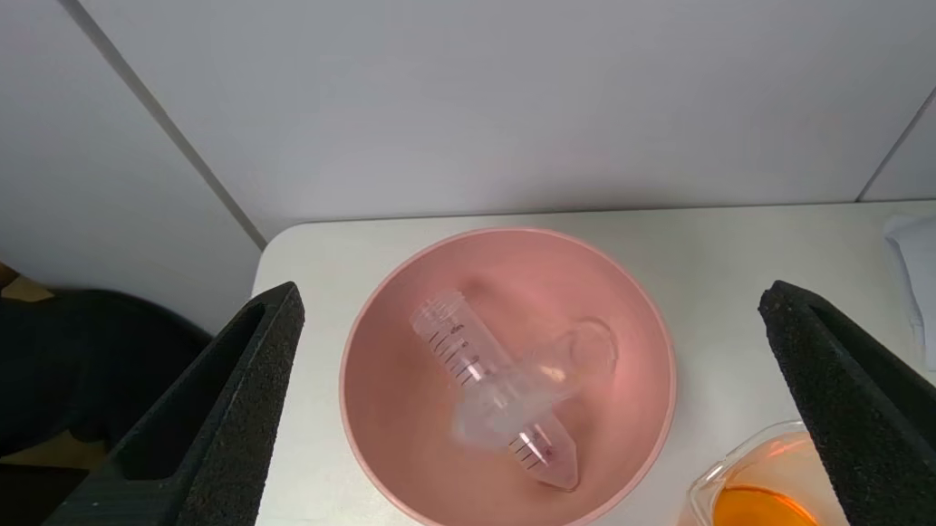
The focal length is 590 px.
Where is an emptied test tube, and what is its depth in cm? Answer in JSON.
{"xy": [451, 329], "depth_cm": 29.8}
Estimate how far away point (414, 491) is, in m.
0.26
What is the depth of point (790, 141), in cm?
32.3
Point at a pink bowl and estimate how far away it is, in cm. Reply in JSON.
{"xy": [540, 281], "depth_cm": 31.3}
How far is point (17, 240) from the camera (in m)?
0.43
